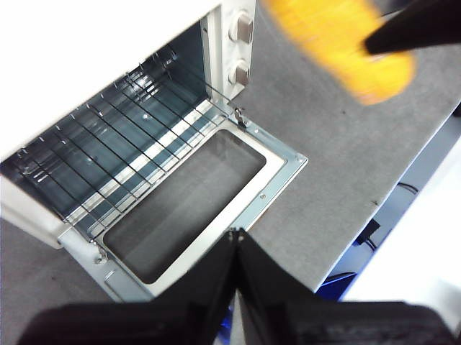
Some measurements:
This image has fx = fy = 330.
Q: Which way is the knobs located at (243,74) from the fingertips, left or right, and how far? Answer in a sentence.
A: It comes to 9 millimetres to the right.
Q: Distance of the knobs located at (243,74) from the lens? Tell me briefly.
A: Looks like 466 millimetres.
